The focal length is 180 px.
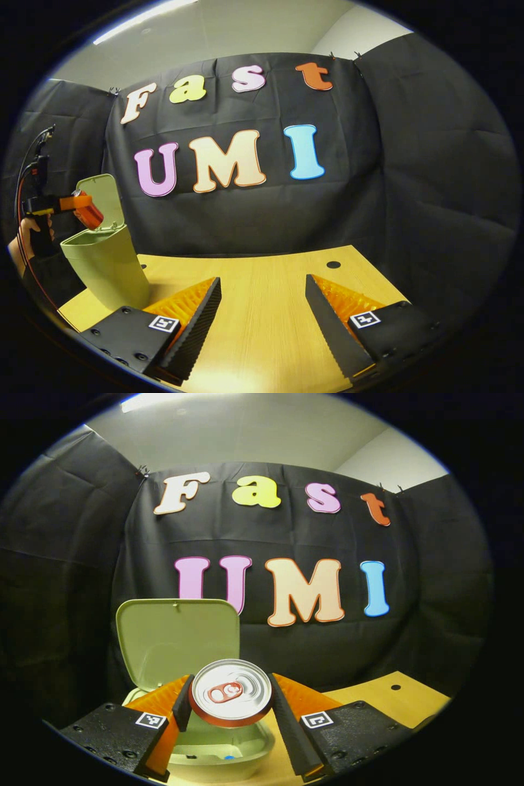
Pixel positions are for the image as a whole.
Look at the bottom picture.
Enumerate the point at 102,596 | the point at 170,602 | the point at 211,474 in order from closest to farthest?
the point at 170,602
the point at 102,596
the point at 211,474

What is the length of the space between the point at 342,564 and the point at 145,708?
0.827m

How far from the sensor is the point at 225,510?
70.4 cm

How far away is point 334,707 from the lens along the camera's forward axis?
0.242 feet

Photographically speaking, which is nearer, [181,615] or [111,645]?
[181,615]

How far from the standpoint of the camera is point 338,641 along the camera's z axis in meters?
0.679

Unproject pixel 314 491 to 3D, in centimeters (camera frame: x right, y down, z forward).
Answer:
(30.0, -57.8, 73.9)

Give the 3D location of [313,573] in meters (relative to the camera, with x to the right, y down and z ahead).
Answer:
(0.220, -0.079, 0.707)

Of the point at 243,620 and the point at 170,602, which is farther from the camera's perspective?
the point at 243,620

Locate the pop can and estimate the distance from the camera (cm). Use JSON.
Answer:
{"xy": [230, 691], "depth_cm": 9.6}

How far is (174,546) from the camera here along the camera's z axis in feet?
2.187

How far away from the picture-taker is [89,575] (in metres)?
0.440

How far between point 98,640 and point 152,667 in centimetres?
61.8

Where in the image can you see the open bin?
(217,750)

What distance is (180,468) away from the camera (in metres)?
0.684

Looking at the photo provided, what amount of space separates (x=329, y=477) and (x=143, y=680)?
1.244m

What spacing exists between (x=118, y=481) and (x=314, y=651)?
131.5 cm

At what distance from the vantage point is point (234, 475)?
27.98 inches

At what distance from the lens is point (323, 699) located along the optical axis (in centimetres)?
8.4
